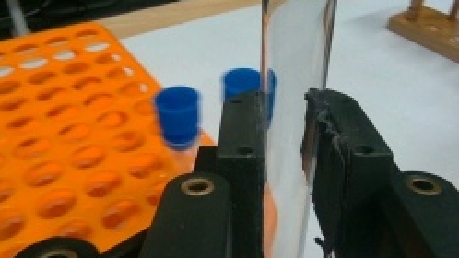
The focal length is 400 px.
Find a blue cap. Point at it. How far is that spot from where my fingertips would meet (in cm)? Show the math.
Where the fingertips would meet: at (283, 137), depth ~ 11.4 cm
Blue cap: at (176, 100), depth ~ 14.0 cm
Ahead = object depth - fingertip depth = 14.0 - 11.4 = 2.6 cm
Right of the fingertips ~ -3.5 cm
Down from the fingertips ~ -1.1 cm
Distance = sqrt(ahead**2 + right**2 + down**2) = sqrt(2.6**2 + (-3.5)**2 + (-1.1)**2) = 4.5 cm
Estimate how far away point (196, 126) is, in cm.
14.3
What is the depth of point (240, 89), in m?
0.141
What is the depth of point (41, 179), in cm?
20.0
